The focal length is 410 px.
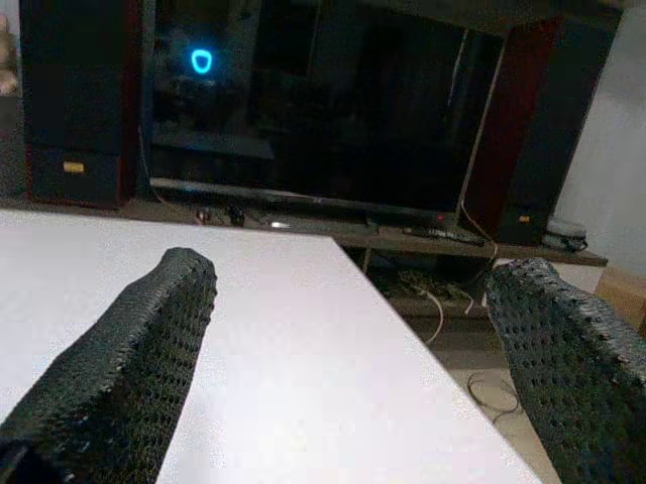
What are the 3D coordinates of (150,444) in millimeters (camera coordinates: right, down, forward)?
(-29, 35, 68)

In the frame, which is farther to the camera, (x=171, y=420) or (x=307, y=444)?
(x=307, y=444)

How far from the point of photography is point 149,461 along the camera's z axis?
69 millimetres

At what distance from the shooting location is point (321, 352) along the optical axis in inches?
17.24

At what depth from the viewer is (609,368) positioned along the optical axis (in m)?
0.063

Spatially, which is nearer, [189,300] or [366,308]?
[189,300]

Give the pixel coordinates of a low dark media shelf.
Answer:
(404, 237)

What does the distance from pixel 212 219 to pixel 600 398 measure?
1.174 meters

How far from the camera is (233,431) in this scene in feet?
1.023

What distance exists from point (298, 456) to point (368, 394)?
0.343 ft

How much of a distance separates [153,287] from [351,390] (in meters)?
0.345

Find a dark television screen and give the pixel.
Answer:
(333, 112)

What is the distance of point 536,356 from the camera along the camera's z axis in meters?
0.083

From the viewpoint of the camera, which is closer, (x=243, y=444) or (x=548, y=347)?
(x=548, y=347)

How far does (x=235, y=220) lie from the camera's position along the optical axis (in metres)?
1.171

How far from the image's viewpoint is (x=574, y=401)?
7.1cm

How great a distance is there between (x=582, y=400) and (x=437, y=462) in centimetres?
29.3

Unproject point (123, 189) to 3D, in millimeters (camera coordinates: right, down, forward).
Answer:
(-561, -132, 1143)

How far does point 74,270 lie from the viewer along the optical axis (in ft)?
1.728
